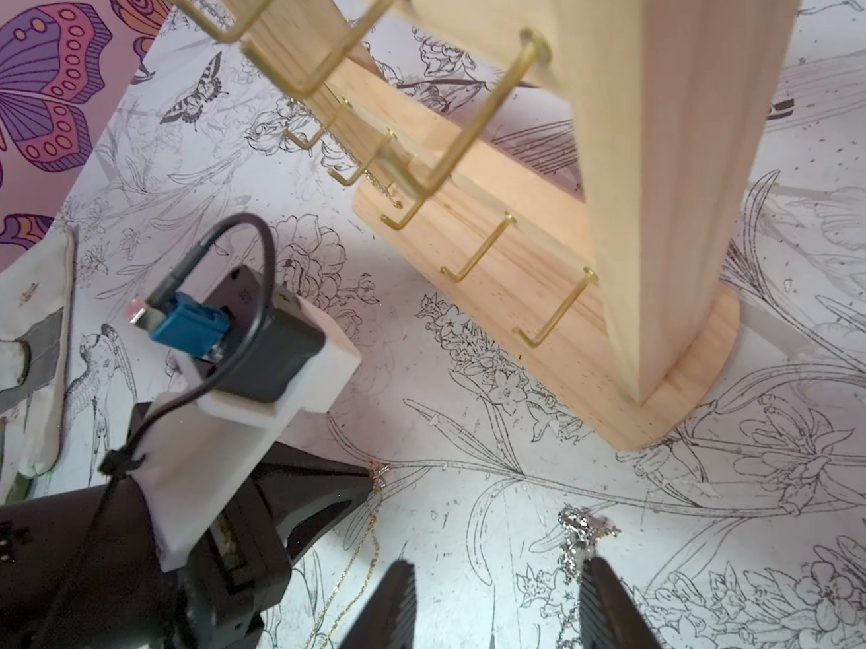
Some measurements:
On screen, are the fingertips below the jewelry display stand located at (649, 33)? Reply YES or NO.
YES
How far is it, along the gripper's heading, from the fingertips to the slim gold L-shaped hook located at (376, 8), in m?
0.056 m
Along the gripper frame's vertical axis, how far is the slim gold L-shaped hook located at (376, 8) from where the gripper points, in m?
up 0.104 m
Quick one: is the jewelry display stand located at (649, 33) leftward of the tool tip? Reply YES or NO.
NO
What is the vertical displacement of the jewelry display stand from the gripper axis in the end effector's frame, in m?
up 0.094 m
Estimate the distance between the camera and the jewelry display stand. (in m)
0.056 m
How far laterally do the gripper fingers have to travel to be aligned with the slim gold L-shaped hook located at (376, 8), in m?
left 0.028 m
